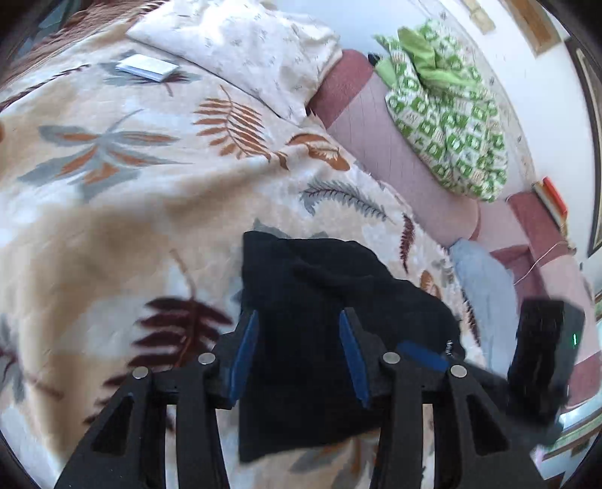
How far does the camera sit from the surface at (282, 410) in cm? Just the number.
13.8
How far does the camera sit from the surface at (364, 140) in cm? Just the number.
48.7
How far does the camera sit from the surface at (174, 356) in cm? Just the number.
12.0
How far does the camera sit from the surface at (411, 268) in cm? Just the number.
42.0
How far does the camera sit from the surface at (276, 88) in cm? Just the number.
32.3
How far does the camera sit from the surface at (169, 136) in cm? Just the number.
18.8
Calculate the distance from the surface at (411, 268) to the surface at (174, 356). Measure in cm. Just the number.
42.6
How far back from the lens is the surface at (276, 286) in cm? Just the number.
18.0
